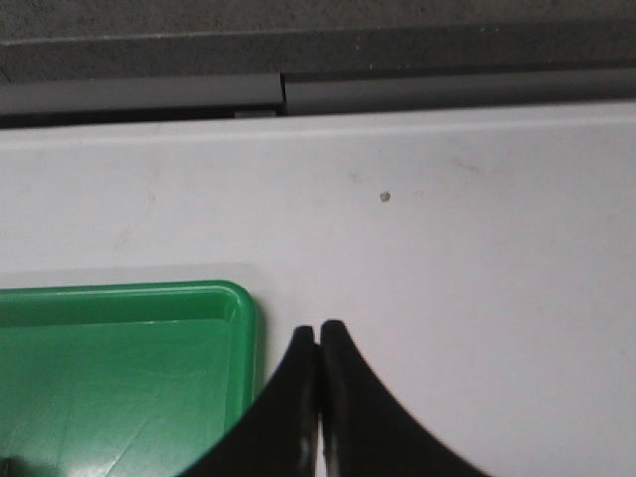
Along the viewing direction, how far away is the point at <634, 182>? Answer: It's roughly 41.5 centimeters from the lens.
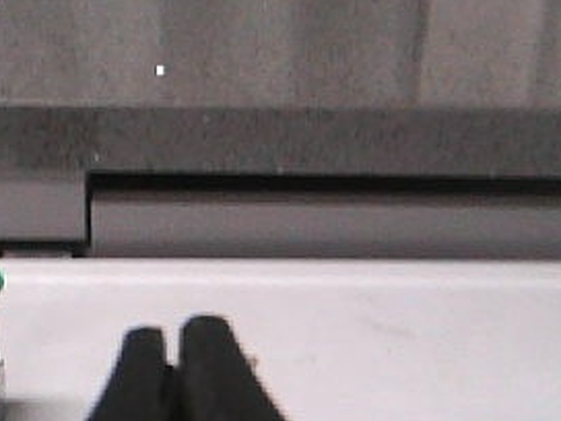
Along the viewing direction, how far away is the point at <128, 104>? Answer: It's roughly 53.0 centimeters from the lens.
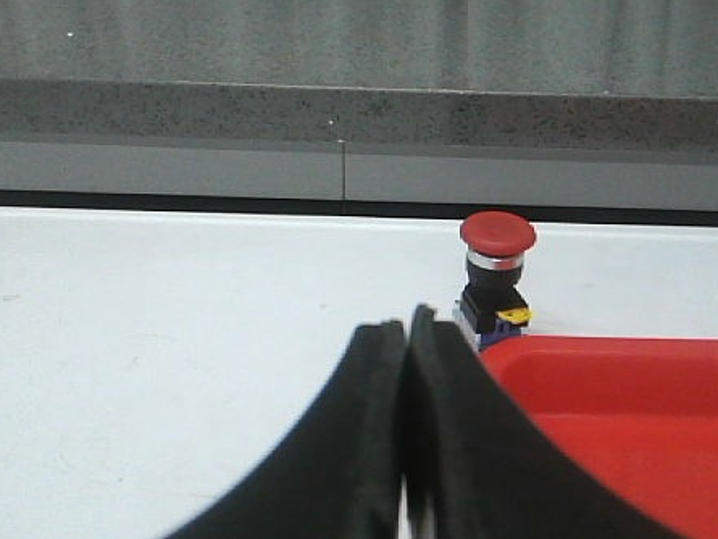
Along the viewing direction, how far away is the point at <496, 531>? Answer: It's roughly 6.8 centimeters from the lens.
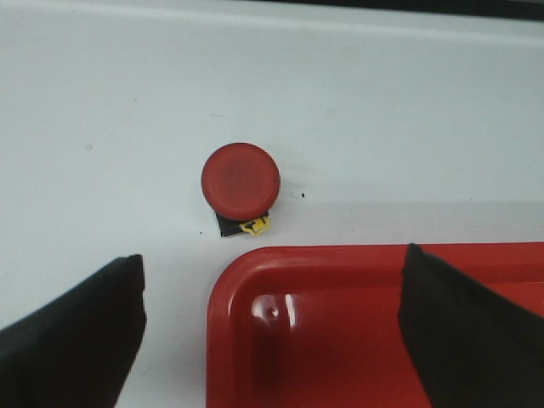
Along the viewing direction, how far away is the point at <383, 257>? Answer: It's roughly 24.5 centimeters from the lens.
